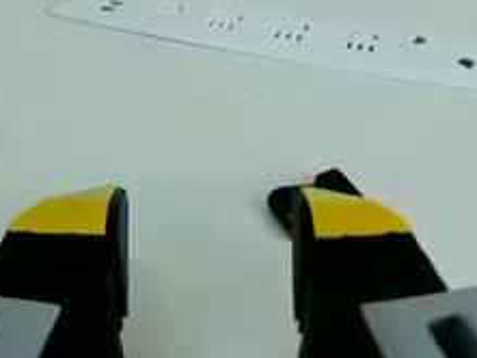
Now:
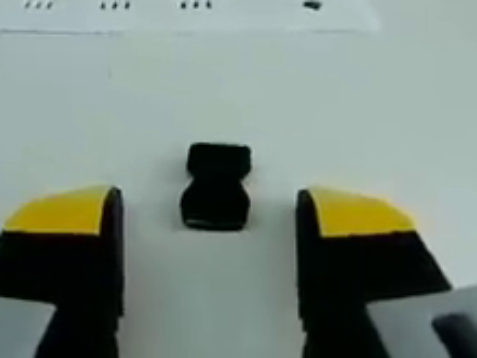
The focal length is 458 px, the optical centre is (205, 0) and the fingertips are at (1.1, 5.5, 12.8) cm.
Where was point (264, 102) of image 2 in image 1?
[391, 146]
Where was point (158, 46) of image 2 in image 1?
[314, 79]
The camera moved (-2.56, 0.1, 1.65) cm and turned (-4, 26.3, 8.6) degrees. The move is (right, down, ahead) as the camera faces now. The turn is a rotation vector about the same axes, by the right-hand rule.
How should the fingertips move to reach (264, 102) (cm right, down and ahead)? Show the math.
In image 1: (391, 146)
Lens distortion: too large to triangulate
Depth by eye ≈ 18.3 cm
Right of the camera = (x - centre x) · depth / focal length = (264 - 205) · 18.3 / 458 = 2.4 cm
Down from the camera = (y - centre y) · depth / focal length = (102 - 0) · 18.3 / 458 = 4.1 cm
Offset = (right, down, depth) - fingertips = (2.4, 4.1, 18.3) - (1.1, 5.5, 12.8) = (1.3, -1.4, 5.5) cm
Between the fingers? no
